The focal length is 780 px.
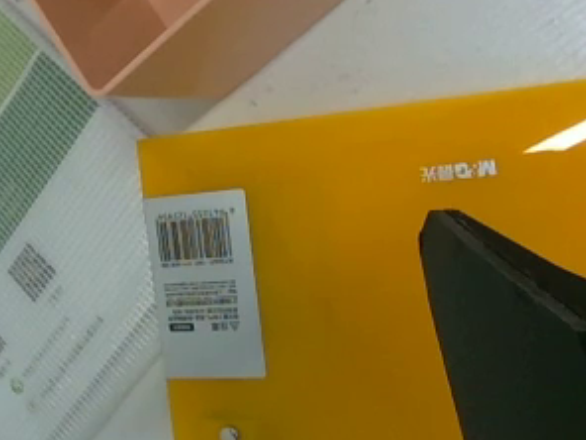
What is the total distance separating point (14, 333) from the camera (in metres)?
0.342

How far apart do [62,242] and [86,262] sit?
14 millimetres

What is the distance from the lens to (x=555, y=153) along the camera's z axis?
0.848ft

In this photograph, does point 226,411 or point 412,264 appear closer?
point 412,264

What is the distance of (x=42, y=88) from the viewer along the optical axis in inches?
12.68

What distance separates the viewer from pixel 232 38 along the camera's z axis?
0.242 meters

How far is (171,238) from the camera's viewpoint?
29.5 centimetres

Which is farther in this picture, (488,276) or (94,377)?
(94,377)

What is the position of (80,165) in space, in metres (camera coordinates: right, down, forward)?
(-0.090, -0.023, 0.321)

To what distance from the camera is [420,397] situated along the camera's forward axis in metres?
0.280

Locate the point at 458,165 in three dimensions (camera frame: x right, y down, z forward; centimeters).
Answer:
(5.5, -1.9, 26.7)

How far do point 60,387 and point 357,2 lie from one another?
0.205m

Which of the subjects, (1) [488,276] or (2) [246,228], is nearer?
(1) [488,276]

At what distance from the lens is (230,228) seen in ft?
0.945

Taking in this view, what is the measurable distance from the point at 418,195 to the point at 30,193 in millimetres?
168

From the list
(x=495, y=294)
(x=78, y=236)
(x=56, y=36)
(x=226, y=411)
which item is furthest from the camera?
(x=78, y=236)

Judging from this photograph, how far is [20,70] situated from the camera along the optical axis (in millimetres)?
325

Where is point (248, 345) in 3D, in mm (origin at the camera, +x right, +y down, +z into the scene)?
(-17, 46, 291)

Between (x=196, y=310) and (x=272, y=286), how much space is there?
3.1cm

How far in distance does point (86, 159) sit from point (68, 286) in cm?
5.6

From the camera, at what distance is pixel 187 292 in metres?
0.295

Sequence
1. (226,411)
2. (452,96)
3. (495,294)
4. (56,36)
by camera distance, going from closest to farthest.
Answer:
(495,294) < (56,36) < (452,96) < (226,411)

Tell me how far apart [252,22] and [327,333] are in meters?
0.114
